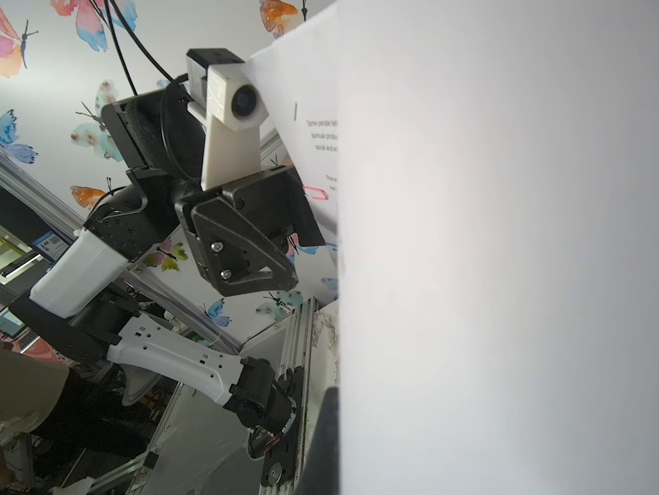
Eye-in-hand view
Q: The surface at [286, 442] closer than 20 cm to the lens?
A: no
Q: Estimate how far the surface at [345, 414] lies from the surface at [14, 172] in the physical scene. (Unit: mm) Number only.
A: 868
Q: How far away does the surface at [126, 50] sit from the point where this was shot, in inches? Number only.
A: 20.9
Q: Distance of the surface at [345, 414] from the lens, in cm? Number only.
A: 6.4
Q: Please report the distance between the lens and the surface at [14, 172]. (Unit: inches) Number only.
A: 23.5
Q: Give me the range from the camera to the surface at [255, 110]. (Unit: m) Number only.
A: 0.168
